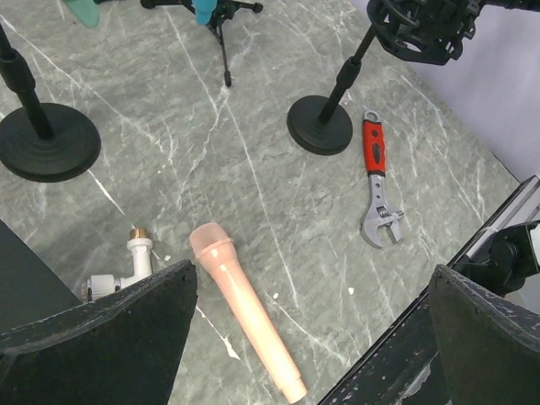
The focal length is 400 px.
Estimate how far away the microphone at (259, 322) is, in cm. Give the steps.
Physical size ≈ 23.1 cm
Edge pixels: (200, 227), (304, 394)
Size in pixels = sqrt((304 - 200)^2 + (394 - 227)^2) = 197 px
Distance from the camera = focal length * physical size / size in pixels = 400 * 23.1 / 197 = 46.9 cm
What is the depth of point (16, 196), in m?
0.459
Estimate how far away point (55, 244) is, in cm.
45.3
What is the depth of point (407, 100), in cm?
74.8
